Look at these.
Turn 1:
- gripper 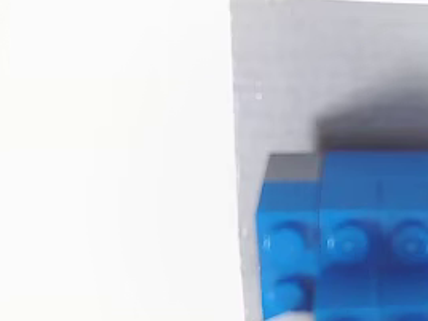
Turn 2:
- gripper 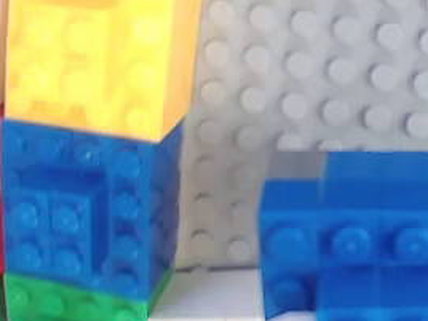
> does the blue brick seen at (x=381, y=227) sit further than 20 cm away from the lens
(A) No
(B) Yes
A
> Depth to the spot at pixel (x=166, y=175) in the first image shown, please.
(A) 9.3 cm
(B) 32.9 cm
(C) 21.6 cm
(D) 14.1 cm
D
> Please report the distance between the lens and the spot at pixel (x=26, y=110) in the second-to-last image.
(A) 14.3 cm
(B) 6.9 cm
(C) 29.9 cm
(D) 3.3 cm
A
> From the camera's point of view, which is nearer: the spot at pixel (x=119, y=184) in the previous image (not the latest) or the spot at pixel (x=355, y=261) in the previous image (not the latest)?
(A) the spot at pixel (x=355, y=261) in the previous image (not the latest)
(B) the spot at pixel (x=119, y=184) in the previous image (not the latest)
A
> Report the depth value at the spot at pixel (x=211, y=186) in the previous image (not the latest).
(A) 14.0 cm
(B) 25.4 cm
A
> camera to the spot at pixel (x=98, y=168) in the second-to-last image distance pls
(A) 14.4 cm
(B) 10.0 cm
A
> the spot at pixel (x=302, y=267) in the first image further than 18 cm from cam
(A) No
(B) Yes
A
